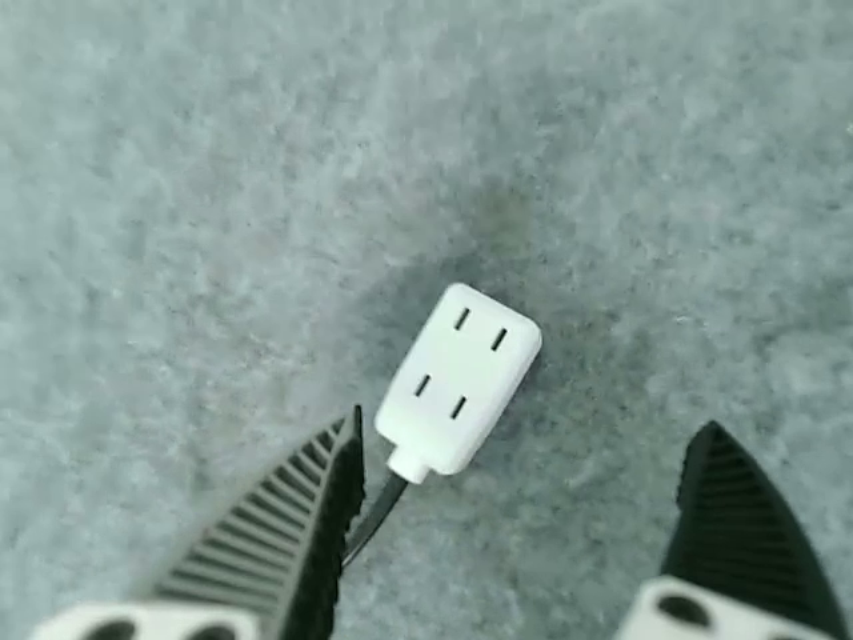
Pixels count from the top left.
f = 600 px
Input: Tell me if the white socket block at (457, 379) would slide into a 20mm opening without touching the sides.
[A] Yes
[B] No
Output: B
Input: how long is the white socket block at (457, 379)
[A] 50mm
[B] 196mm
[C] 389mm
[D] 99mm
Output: A
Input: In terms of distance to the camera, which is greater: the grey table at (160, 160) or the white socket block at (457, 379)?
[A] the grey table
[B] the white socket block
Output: A
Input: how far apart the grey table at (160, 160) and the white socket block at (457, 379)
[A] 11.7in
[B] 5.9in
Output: B
